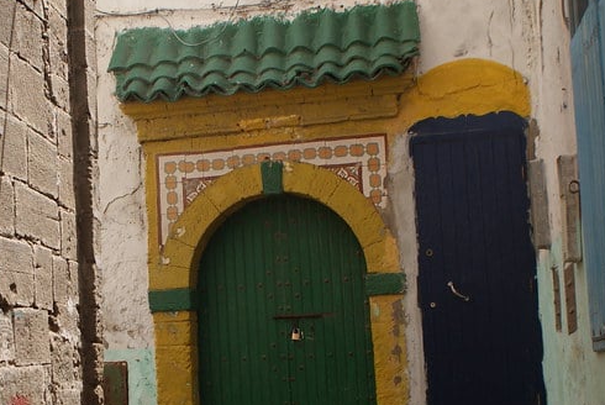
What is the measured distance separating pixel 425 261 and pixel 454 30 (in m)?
1.76

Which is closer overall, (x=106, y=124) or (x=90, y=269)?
(x=90, y=269)

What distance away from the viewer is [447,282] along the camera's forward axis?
9.84 metres

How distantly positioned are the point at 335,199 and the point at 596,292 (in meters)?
4.03

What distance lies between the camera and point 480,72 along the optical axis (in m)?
10.0

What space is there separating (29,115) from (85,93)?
0.77 meters

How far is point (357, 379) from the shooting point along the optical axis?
10075 millimetres

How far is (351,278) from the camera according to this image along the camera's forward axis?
10187mm

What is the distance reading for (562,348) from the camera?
321 inches

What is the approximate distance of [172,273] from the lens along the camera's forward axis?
10.1 meters

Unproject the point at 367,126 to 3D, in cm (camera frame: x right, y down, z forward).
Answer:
(49, -57, 1010)

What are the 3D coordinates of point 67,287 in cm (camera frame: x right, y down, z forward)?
(-114, 41, 637)

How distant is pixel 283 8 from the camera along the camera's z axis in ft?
34.6

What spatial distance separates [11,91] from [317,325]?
4.80 meters

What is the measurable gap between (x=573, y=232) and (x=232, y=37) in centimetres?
416

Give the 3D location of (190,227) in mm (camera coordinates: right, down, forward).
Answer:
(-862, 195, 10180)

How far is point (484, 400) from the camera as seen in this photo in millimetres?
9683

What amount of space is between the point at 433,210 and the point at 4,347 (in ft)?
16.5

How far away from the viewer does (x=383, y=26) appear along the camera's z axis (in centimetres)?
1006

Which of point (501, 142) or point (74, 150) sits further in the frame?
point (501, 142)

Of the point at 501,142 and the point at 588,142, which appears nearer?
the point at 588,142
